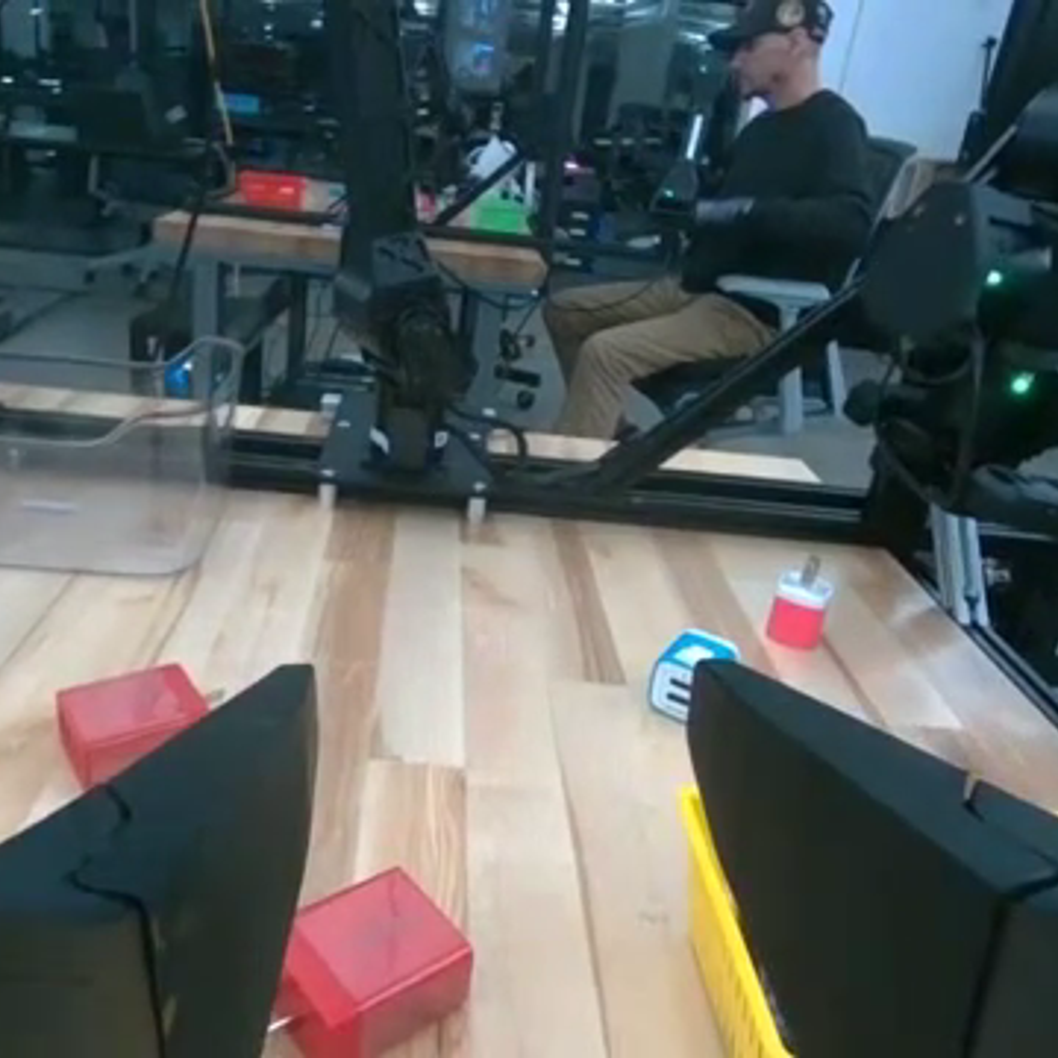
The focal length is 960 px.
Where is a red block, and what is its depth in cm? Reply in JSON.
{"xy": [124, 715], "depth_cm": 40.3}
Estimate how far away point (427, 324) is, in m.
0.64
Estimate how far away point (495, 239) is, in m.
2.08
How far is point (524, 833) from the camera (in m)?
0.40
